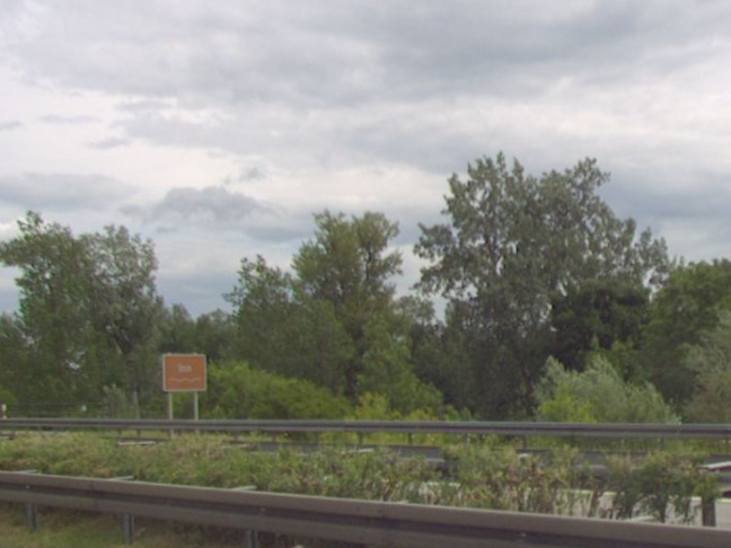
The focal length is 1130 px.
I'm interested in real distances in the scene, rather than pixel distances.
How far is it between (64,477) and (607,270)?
2178 inches

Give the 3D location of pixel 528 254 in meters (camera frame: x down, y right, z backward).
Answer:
(-1.15, 9.87, -67.33)

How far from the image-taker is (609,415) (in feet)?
95.0

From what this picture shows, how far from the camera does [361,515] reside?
7.65 metres

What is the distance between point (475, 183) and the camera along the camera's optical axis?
68.3 m

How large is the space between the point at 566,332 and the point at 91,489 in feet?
176

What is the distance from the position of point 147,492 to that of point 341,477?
1.62m

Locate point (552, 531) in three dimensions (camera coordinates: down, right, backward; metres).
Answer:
(1.45, 1.08, -6.35)

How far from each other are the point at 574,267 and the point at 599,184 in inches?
355

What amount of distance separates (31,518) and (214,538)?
3632mm

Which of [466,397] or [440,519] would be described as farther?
[466,397]

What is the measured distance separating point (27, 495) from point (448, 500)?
5244 mm

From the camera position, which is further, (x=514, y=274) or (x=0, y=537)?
(x=514, y=274)

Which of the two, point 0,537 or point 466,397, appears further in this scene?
point 466,397

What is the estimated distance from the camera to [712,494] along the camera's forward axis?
731cm

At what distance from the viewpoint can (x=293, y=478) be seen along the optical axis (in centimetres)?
999

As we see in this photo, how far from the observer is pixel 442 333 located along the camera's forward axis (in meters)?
67.6

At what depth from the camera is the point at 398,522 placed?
746 centimetres

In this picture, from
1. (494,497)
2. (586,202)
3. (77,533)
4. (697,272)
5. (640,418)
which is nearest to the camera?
(494,497)

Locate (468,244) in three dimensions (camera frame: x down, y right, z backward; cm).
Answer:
(-168, 621, -6713)

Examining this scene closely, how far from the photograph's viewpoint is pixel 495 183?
225ft

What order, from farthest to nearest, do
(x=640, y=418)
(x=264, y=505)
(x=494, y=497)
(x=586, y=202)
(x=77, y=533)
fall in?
(x=586, y=202) > (x=640, y=418) > (x=77, y=533) > (x=264, y=505) > (x=494, y=497)

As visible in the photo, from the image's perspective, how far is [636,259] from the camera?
64959 mm
